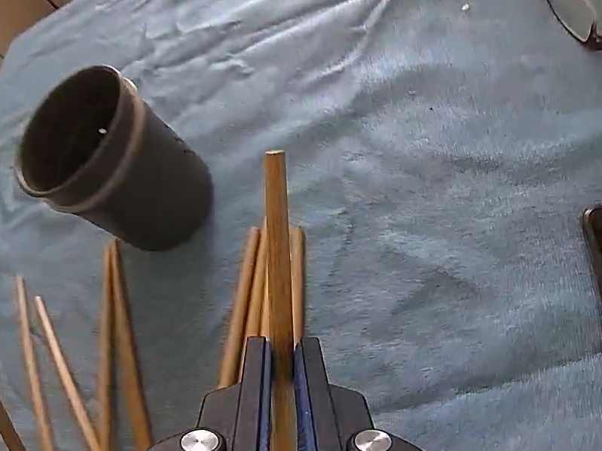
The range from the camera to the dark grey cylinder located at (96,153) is eight inches.
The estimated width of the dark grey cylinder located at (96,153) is three inches.
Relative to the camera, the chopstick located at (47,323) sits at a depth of twelve inches.
